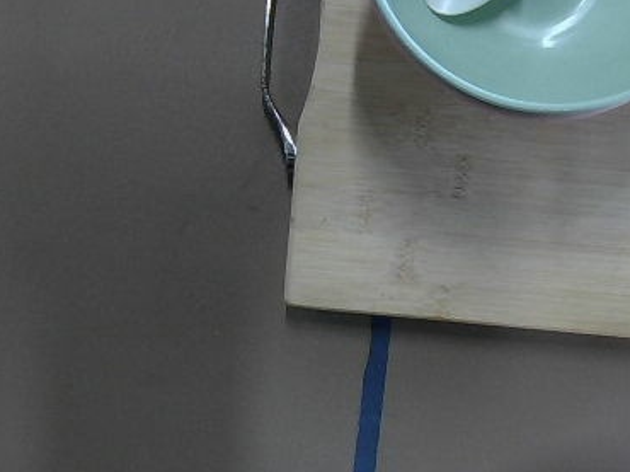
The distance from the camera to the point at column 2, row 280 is 36.0 cm.
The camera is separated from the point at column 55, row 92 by 35.8 cm.
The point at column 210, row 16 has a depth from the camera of 35.4 cm.
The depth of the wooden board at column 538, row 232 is 33.4 cm.
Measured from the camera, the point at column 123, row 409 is 35.6 cm away.
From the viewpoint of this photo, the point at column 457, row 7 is 31.0 cm away.
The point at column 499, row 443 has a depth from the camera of 34.3 cm.
